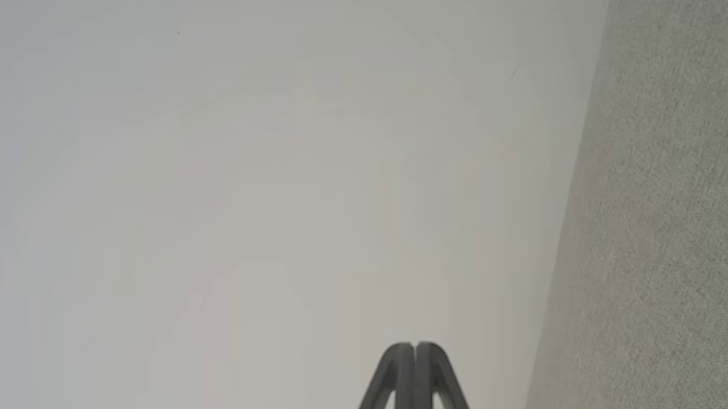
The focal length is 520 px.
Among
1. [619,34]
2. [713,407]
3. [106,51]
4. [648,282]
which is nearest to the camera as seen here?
[713,407]

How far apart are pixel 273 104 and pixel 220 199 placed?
0.371 feet

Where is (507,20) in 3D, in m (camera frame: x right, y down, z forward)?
(0.142, -0.180, 0.522)

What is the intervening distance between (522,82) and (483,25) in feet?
0.225

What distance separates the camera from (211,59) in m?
0.521

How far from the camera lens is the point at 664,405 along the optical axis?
213 mm

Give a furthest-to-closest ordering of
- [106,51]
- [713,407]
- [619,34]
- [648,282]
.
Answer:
[106,51]
[619,34]
[648,282]
[713,407]

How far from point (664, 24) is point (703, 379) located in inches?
6.44

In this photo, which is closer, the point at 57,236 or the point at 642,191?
the point at 642,191

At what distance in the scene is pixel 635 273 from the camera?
251 millimetres

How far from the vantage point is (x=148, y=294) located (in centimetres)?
58.4

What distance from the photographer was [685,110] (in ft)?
0.711

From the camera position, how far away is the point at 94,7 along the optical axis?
49.5 cm

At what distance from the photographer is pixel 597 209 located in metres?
0.312

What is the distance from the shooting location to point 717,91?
196 millimetres

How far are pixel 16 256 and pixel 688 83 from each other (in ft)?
2.030

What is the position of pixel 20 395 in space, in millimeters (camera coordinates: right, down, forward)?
(-399, 223, 607)

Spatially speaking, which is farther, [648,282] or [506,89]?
[506,89]

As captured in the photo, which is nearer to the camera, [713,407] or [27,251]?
[713,407]

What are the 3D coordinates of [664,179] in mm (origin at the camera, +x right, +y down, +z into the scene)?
(138, -12, 229)

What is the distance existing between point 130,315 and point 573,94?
539 millimetres

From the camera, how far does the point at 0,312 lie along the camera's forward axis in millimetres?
578

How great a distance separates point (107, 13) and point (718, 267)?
0.514 m
